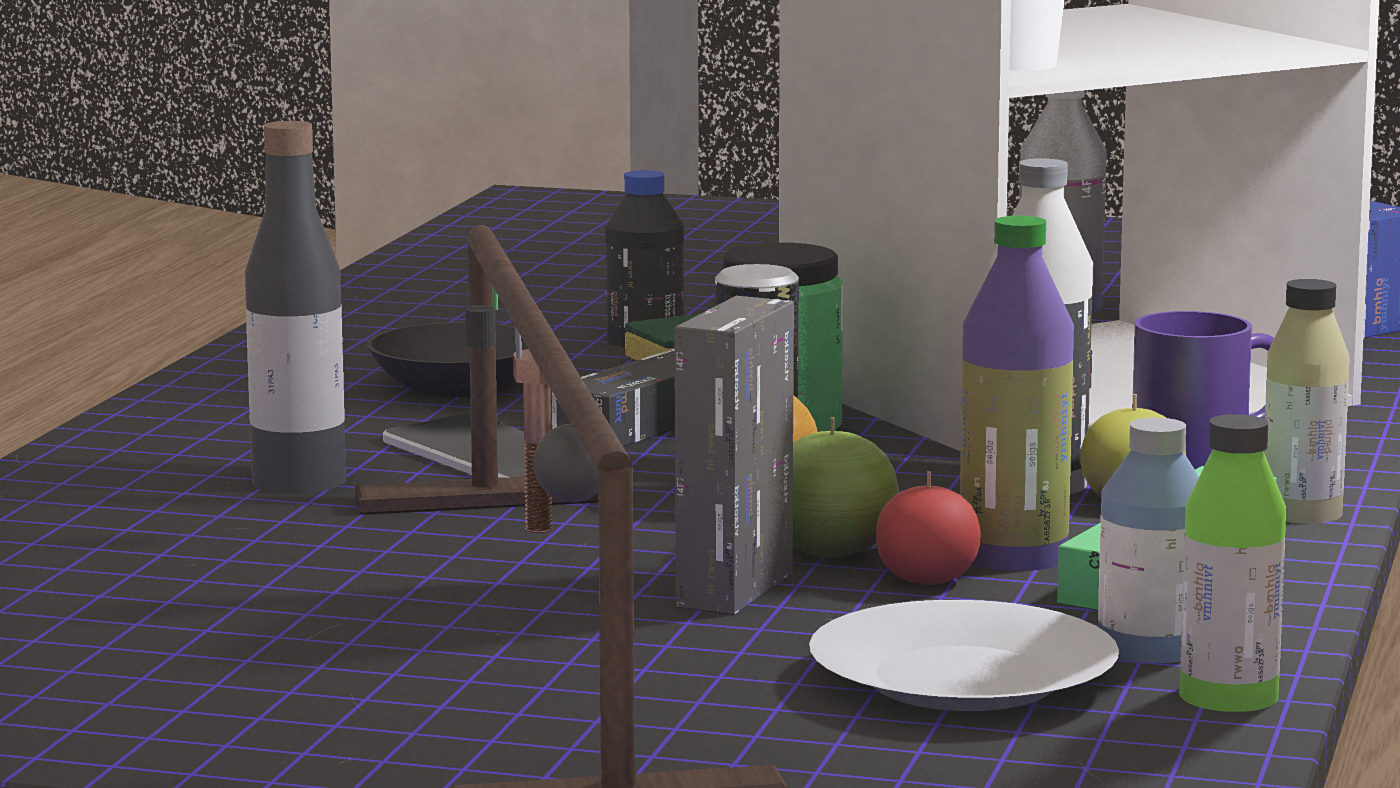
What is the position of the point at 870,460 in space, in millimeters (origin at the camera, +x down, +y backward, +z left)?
(39, -2042, -100)

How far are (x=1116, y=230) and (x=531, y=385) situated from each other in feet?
3.69

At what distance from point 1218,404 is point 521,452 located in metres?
0.45

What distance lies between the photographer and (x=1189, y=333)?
228.9 centimetres

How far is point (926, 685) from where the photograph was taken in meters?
1.83

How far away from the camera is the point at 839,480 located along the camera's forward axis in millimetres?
2029

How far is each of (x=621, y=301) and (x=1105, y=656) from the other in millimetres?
819

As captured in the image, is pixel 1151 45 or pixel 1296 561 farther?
pixel 1151 45

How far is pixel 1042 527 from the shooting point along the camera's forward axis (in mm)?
2037

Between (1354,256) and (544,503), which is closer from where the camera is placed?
(544,503)

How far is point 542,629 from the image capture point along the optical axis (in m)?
1.94

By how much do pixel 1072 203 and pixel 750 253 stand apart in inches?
16.62

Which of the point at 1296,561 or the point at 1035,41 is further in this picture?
the point at 1035,41

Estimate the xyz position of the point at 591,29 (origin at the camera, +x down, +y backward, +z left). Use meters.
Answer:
(-0.424, -4.049, 0.126)

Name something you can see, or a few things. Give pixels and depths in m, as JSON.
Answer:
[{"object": "bottle", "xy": [1308, 404], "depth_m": 2.116}, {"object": "plate", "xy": [964, 652], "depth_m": 1.883}]

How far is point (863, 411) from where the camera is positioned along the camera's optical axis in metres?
2.40

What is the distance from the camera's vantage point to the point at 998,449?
2025 millimetres

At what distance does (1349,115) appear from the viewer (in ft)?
7.81
